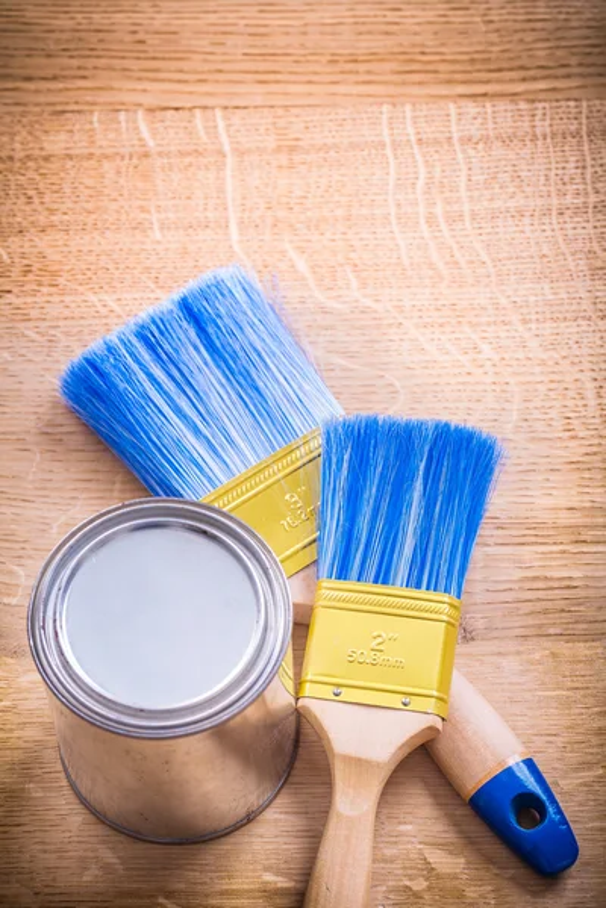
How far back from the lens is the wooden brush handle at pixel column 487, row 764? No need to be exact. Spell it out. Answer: fifty-nine centimetres
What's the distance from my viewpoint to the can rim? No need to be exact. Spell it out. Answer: fifty-five centimetres
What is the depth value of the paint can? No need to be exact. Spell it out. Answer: fifty-six centimetres
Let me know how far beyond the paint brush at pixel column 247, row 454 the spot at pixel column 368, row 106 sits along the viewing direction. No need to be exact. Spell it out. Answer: eleven centimetres
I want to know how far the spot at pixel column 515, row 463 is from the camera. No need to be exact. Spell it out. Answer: sixty-seven centimetres
